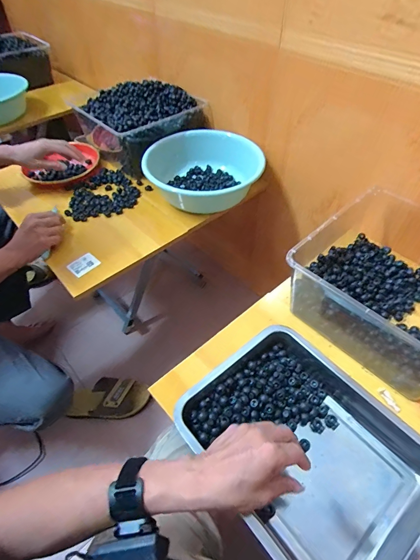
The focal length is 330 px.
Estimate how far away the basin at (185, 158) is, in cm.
86.3
